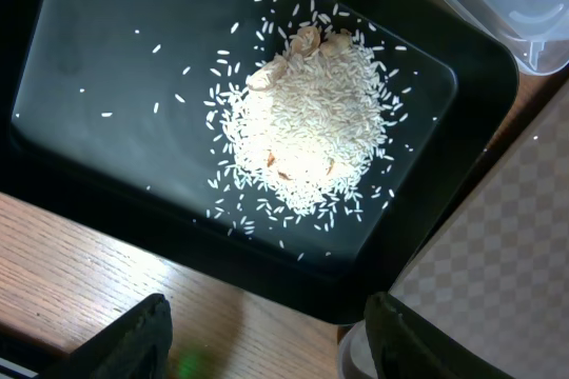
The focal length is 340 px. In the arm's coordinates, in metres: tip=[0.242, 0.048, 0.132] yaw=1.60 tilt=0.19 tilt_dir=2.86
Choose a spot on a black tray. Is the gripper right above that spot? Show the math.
Black tray: at (25, 137)
Going straight down, the gripper lands at: (252, 183)
Gap right in the picture: about -0.145 m
Gap up in the picture: about 0.030 m
Picture right, in the arm's axes = (cos(yaw), sin(yaw)) = (cos(1.60), sin(1.60)) = (-0.029, 1.000)
Picture up, in the arm's axes = (-sin(yaw), cos(yaw)) = (-1.000, -0.029)
Move = gap right * picture right + gap up * picture up = -0.145 * (-0.029, 1.000) + 0.030 * (-1.000, -0.029) = (-0.026, -0.146) m
Target = tip + move = (0.242, 0.048) + (-0.026, -0.146) = (0.216, -0.098) m
Distance to move = sqrt((-0.026)^2 + (-0.146)^2) = 0.148 m
Lined up (within 0.02 m)? 0.148 >= 0.02, so no
